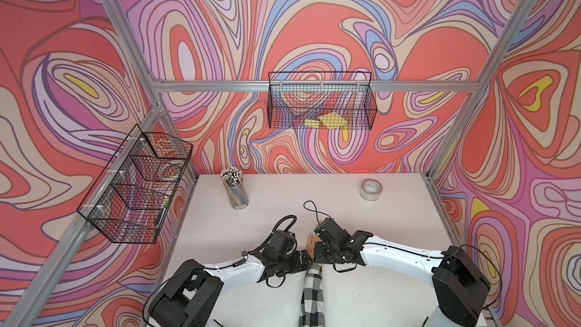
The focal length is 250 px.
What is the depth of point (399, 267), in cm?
53.9
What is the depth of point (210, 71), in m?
0.894
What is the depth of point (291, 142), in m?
1.139
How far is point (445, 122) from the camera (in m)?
1.064
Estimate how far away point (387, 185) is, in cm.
120.1
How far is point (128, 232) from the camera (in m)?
0.814
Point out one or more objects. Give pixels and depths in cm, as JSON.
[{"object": "clear tape roll", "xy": [371, 189], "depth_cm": 116.2}, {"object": "yellow sticky notes", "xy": [333, 120], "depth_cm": 93.1}, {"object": "aluminium crossbar back", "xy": [158, 85], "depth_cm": 89.5}]
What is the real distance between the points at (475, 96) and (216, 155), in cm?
110.0
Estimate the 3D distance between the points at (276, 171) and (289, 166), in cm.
7.2
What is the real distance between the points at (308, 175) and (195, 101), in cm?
59.8
